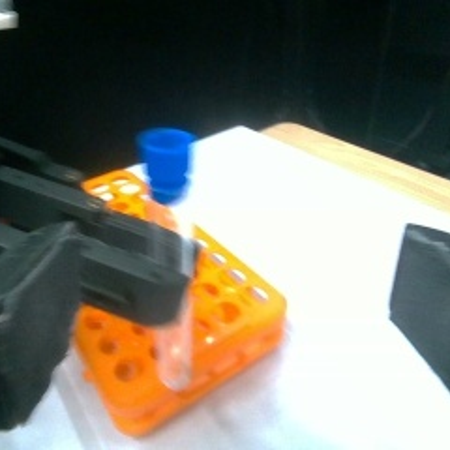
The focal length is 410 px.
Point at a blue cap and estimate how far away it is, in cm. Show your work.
Pixel: (164, 143)
Edges: (165, 128), (165, 203)
Span in pixels = 203 - 128 = 75 px
True span ≈ 2.2 cm
Depth = focal length · true span / span in pixels = 410 · 2.2 / 75 = 12.0 cm
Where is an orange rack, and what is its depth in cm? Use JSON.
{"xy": [237, 304], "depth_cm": 25.8}
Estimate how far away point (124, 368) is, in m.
0.23
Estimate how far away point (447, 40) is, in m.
1.21
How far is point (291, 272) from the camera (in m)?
0.35
